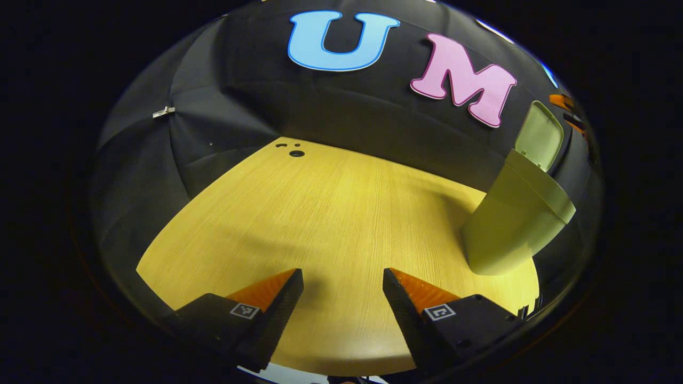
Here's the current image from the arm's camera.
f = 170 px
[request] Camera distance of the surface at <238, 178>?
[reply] I'd estimate 405 mm.
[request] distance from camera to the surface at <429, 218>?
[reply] Somewhere near 422 mm.
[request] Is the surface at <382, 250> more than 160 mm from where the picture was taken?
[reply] yes
